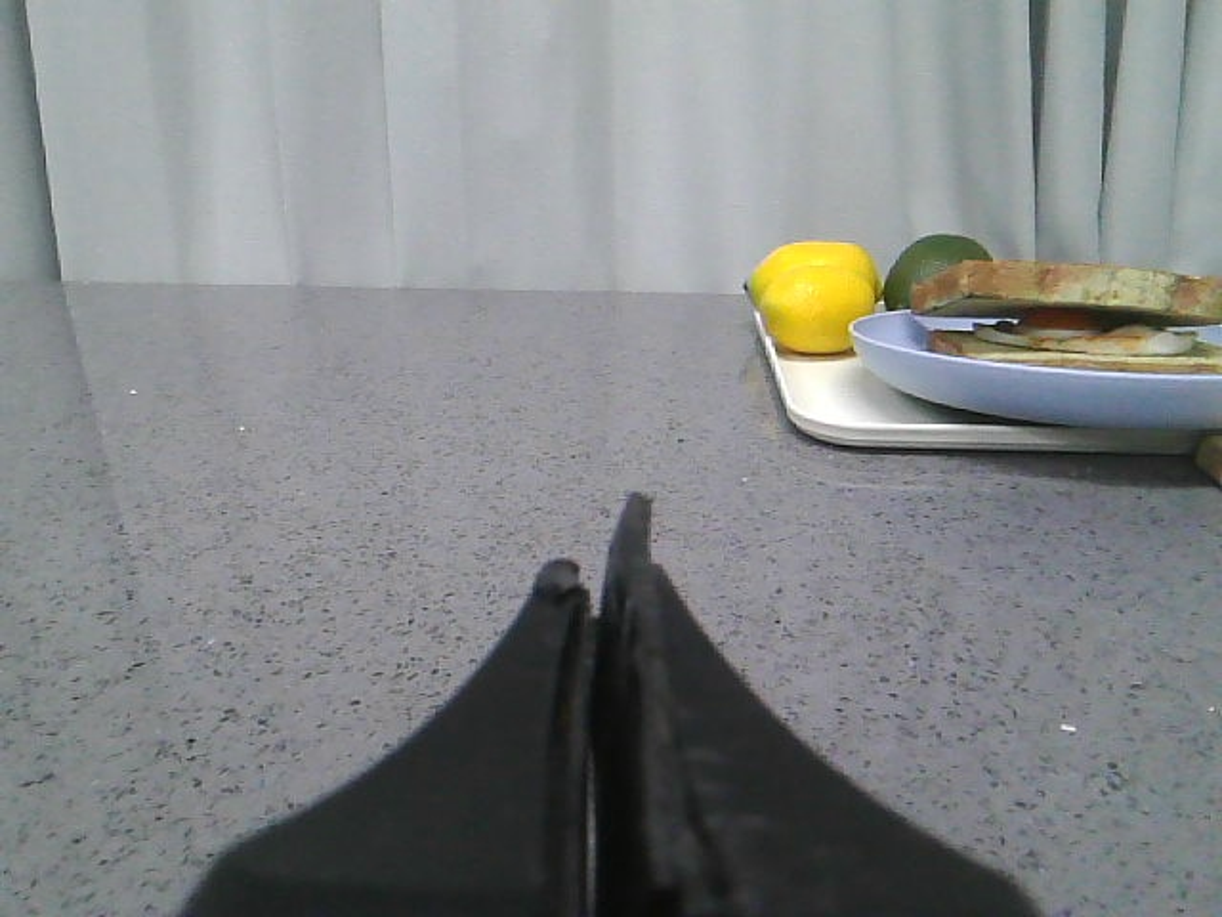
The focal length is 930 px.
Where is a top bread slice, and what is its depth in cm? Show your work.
Position in the image: (1068, 289)
Edge pixels: (1066, 311), (1068, 264)
Size in the image = sqrt((1068 - 1066)^2 + (311 - 264)^2) = 47 px
Physical size: about 2.3 cm
Distance = focal length * physical size / size in the image = 930 * 2.3 / 47 = 45.5 cm
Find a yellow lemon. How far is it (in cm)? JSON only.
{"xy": [816, 297], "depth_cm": 56.9}
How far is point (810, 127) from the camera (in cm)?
73.7
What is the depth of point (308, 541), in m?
0.361
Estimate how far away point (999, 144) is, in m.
0.727
